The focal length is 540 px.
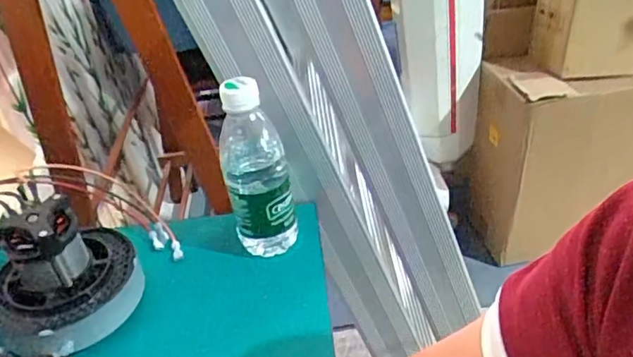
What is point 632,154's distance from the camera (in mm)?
1348

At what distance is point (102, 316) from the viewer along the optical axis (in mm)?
455

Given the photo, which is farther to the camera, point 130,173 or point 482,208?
point 130,173

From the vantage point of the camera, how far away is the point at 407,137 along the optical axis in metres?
0.658

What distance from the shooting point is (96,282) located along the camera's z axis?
46.9 cm

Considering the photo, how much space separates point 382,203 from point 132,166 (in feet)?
4.257

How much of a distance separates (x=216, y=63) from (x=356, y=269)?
321 millimetres

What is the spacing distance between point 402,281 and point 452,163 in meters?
0.892

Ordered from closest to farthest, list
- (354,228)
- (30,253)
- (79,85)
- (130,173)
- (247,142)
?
(30,253) → (247,142) → (354,228) → (79,85) → (130,173)

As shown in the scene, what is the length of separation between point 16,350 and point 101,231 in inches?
4.99

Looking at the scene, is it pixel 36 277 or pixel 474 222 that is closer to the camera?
pixel 36 277

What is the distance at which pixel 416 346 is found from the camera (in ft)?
2.494

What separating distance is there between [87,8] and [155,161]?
0.589m

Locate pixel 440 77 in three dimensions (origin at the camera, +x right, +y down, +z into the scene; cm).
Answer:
(33.0, -26.8, 144.2)

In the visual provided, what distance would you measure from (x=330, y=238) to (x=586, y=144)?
0.923m

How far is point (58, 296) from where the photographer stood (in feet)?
1.488

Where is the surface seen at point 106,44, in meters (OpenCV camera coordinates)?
(-0.601, -0.383, 1.545)

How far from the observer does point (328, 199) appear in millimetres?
629

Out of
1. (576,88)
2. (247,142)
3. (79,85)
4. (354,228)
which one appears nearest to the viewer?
(247,142)

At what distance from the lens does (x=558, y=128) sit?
1.283 metres

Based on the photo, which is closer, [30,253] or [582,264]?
[582,264]

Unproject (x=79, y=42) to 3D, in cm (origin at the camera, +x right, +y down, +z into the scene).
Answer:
(-63.3, -36.2, 144.4)

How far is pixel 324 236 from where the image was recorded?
66.0 centimetres
